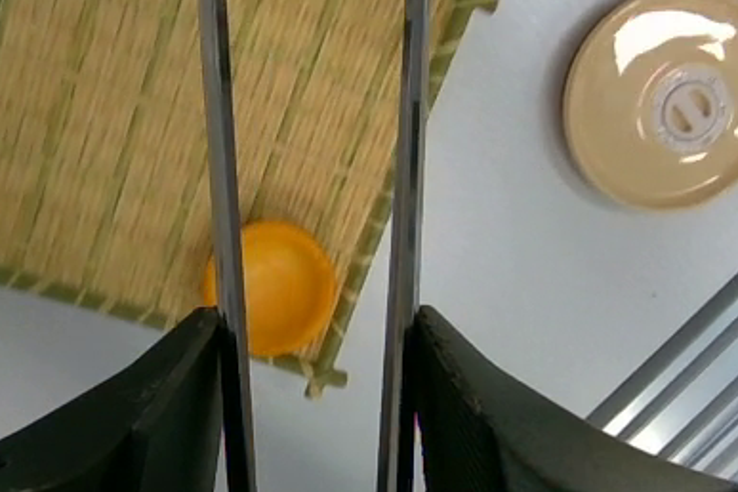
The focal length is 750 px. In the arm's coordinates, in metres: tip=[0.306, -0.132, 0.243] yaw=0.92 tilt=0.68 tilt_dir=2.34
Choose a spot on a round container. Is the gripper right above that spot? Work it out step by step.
Round container: at (288, 267)
Where the gripper would land: (267, 177)
Offset right in the image: about 0.008 m
Offset up in the image: about -0.040 m
Image right, in the arm's axes = (cos(yaw), sin(yaw)) = (cos(0.92), sin(0.92)) = (0.606, 0.796)
Image up, in the arm's axes = (-sin(yaw), cos(yaw)) = (-0.796, 0.606)
Move = offset right * image right + offset up * image up = 0.008 * (0.606, 0.796) + (-0.040) * (-0.796, 0.606) = (0.037, -0.018) m
Target = tip + move = (0.306, -0.132) + (0.037, -0.018) = (0.343, -0.150) m
Distance to move = sqrt(0.037^2 + (-0.018)^2) = 0.041 m
Lined up (within 0.02 m)? 0.041 >= 0.02, so no
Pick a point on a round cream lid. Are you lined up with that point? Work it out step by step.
Round cream lid: at (674, 84)
Where the gripper would land: (267, 177)
Offset right in the image: about 0.209 m
Offset up in the image: about 0.044 m
Image right, in the arm's axes = (cos(yaw), sin(yaw)) = (cos(0.92), sin(0.92)) = (0.606, 0.796)
Image up, in the arm's axes = (-sin(yaw), cos(yaw)) = (-0.796, 0.606)
Move = offset right * image right + offset up * image up = 0.209 * (0.606, 0.796) + 0.044 * (-0.796, 0.606) = (0.092, 0.193) m
Target = tip + move = (0.306, -0.132) + (0.092, 0.193) = (0.398, 0.061) m
Distance to move = sqrt(0.092^2 + 0.193^2) = 0.214 m
Lined up (within 0.02 m)? 0.214 >= 0.02, so no
